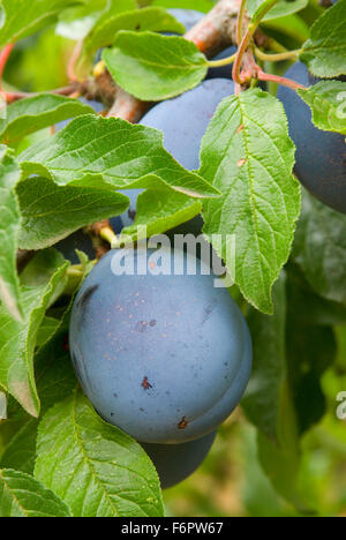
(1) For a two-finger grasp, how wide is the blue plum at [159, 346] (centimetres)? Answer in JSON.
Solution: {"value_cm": 4.3}
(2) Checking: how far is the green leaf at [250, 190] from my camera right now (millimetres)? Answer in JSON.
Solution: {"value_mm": 251}
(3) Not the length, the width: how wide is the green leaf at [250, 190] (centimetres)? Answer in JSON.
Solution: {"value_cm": 2.3}
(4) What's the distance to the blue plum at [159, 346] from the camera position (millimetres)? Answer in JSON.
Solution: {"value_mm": 252}
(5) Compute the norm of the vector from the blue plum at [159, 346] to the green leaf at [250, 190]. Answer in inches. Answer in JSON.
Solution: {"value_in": 1.7}
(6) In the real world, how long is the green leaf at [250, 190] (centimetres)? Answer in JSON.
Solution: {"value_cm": 5.3}
